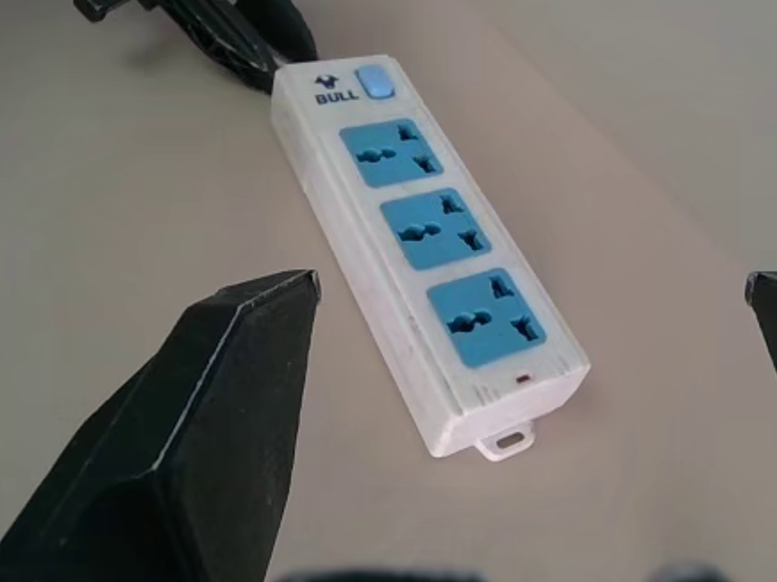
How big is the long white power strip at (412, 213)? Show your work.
Real size ≈ 18.1 cm
Edges: (336, 60), (528, 445)
Size in the image = √((528 − 336)² + (445 − 60)²) = 430 px
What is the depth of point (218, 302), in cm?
7.8
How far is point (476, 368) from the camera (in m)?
0.237
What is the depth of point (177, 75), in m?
0.325
